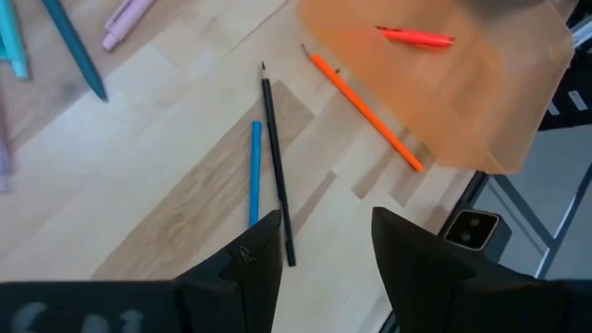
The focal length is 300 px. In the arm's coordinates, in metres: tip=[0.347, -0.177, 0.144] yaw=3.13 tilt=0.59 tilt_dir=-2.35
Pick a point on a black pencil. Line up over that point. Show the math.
Black pencil: at (278, 175)
Where the gripper would land: (235, 203)
Error right in the picture ≈ 0.036 m
Error up in the picture ≈ 0.022 m
Picture right, in the arm's axes = (cos(yaw), sin(yaw)) = (cos(3.13), sin(3.13)) = (-1.000, 0.012)
Picture up, in the arm's axes = (-sin(yaw), cos(yaw)) = (-0.012, -1.000)
Move = error right × picture right + error up × picture up = 0.036 × (-1.000, 0.012) + 0.022 × (-0.012, -1.000) = (-0.036, -0.022) m
Target = tip + move = (0.347, -0.177) + (-0.036, -0.022) = (0.311, -0.199) m
Distance to move = √((-0.036)² + (-0.022)²) = 0.042 m
Lined up before the move (within 0.02 m)? 0.042 ≥ 0.02, so no
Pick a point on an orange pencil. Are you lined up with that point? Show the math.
Orange pencil: at (364, 110)
Where the gripper would land: (235, 203)
Error right in the picture ≈ 0.120 m
Error up in the picture ≈ 0.086 m
Picture right, in the arm's axes = (cos(yaw), sin(yaw)) = (cos(3.13), sin(3.13)) = (-1.000, 0.012)
Picture up, in the arm's axes = (-sin(yaw), cos(yaw)) = (-0.012, -1.000)
Move = error right × picture right + error up × picture up = 0.120 × (-1.000, 0.012) + 0.086 × (-0.012, -1.000) = (-0.121, -0.085) m
Target = tip + move = (0.347, -0.177) + (-0.121, -0.085) = (0.226, -0.262) m
Distance to move = √((-0.121)² + (-0.085)²) = 0.148 m
Lined up (within 0.02 m)? 0.148 ≥ 0.02, so no
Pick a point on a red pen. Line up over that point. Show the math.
Red pen: at (417, 37)
Where the gripper would land: (235, 203)
Error right in the picture ≈ 0.180 m
Error up in the picture ≈ 0.167 m
Picture right, in the arm's axes = (cos(yaw), sin(yaw)) = (cos(3.13), sin(3.13)) = (-1.000, 0.012)
Picture up, in the arm's axes = (-sin(yaw), cos(yaw)) = (-0.012, -1.000)
Move = error right × picture right + error up × picture up = 0.180 × (-1.000, 0.012) + 0.167 × (-0.012, -1.000) = (-0.182, -0.165) m
Target = tip + move = (0.347, -0.177) + (-0.182, -0.165) = (0.165, -0.342) m
Distance to move = √((-0.182)² + (-0.165)²) = 0.246 m
Lined up before the move (within 0.02 m)? 0.246 ≥ 0.02, so no
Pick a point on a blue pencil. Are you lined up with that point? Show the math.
Blue pencil: at (254, 173)
Where the gripper would land: (235, 203)
Error right in the picture ≈ 0.015 m
Error up in the picture ≈ 0.024 m
Picture right, in the arm's axes = (cos(yaw), sin(yaw)) = (cos(3.13), sin(3.13)) = (-1.000, 0.012)
Picture up, in the arm's axes = (-sin(yaw), cos(yaw)) = (-0.012, -1.000)
Move = error right × picture right + error up × picture up = 0.015 × (-1.000, 0.012) + 0.024 × (-0.012, -1.000) = (-0.015, -0.024) m
Target = tip + move = (0.347, -0.177) + (-0.015, -0.024) = (0.332, -0.201) m
Distance to move = √((-0.015)² + (-0.024)²) = 0.028 m
Lined up (within 0.02 m)? 0.028 ≥ 0.02, so no
